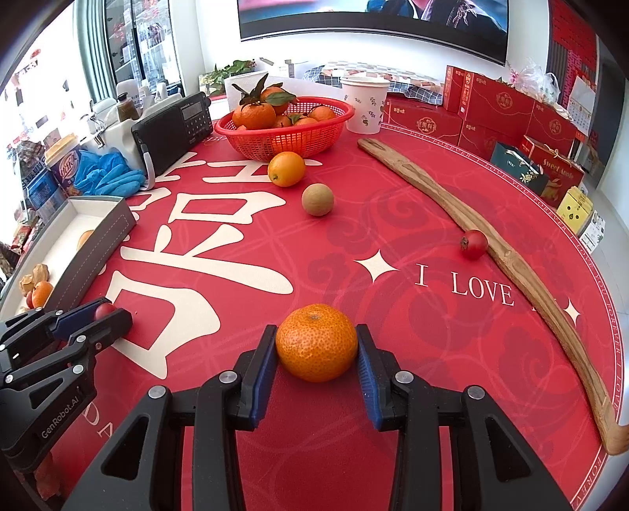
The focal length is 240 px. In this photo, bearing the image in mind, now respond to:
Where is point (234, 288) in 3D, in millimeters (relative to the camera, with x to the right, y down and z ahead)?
(-53, 12, 150)

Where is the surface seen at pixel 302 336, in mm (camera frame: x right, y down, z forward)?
(-6, 27, 94)

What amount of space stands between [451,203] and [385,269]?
0.10 metres

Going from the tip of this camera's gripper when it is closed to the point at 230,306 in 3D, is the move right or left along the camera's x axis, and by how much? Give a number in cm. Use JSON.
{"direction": "left", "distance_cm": 5.4}

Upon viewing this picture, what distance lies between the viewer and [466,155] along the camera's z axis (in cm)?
27.8

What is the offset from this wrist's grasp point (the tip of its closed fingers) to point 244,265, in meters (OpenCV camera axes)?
(-0.051, -0.039, 0.032)

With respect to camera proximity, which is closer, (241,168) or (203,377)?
(203,377)

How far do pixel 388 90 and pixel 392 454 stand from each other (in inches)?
59.59

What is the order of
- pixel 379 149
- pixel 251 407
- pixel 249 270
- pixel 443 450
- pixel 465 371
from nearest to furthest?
pixel 251 407
pixel 443 450
pixel 465 371
pixel 249 270
pixel 379 149

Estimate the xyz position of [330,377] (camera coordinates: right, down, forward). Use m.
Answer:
(0.005, 0.045, 0.094)

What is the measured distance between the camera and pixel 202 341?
4.99 inches

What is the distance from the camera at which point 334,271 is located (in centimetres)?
15.5

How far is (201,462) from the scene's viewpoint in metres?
0.04

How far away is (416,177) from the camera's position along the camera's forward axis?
213mm

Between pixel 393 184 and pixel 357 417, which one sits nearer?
pixel 357 417

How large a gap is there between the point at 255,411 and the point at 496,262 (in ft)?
0.62

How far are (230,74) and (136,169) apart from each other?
1.66m

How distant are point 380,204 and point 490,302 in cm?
12.0

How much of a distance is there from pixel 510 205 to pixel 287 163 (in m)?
0.24

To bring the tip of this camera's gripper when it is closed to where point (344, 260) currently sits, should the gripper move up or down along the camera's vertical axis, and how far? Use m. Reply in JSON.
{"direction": "up", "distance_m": 0.042}

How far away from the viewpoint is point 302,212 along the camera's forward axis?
19.4 centimetres

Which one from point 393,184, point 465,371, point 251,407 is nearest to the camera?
point 251,407

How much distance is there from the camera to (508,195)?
216mm

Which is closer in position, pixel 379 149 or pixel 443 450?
pixel 443 450

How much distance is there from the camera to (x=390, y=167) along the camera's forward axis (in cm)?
23.0

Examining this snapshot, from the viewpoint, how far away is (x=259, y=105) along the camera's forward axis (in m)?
0.22

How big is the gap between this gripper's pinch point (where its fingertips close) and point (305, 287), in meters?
0.03
